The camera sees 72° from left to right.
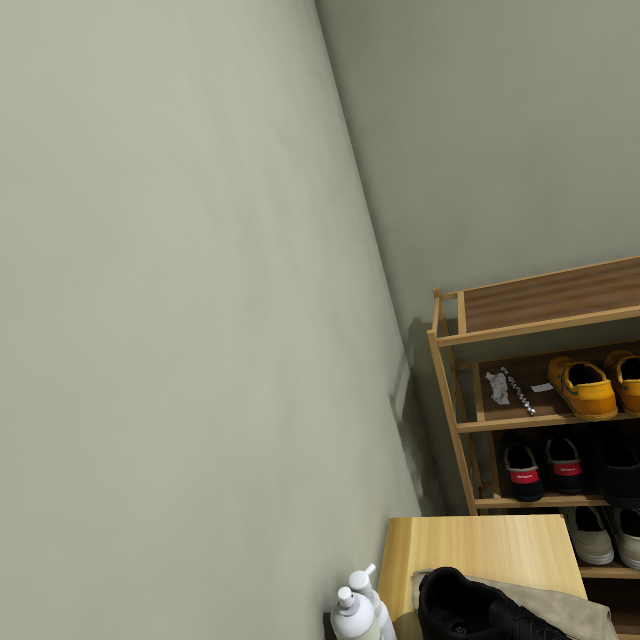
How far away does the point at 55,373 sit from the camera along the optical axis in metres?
0.255

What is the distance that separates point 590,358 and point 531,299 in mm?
250

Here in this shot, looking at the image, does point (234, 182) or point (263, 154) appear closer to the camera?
point (234, 182)

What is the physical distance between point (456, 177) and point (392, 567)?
0.860m

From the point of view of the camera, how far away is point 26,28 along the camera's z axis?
279 mm

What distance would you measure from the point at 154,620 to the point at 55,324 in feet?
0.666

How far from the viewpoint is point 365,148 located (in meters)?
1.102

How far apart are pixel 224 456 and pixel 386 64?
98.9 cm

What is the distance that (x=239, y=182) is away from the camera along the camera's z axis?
0.510m

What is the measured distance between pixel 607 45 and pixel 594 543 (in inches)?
41.81

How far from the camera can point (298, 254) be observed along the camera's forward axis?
640mm

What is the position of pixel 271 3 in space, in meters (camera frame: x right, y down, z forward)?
(-0.081, -0.529, 0.730)

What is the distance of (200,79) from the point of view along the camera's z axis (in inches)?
18.47

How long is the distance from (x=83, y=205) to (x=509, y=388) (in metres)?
0.960

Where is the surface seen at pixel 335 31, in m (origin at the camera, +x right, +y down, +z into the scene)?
(0.036, -0.678, 1.027)

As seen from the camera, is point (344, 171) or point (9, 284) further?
point (344, 171)

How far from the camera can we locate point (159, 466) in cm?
31.6

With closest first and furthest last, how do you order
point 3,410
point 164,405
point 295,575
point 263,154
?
1. point 3,410
2. point 164,405
3. point 295,575
4. point 263,154

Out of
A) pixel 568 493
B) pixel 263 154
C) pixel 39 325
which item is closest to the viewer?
pixel 39 325

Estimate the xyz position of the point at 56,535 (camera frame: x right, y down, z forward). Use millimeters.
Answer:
(-144, 117, 238)

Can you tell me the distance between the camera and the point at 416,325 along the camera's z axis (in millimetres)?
1234

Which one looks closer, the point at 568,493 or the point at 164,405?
the point at 164,405

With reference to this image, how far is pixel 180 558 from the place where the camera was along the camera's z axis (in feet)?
1.046
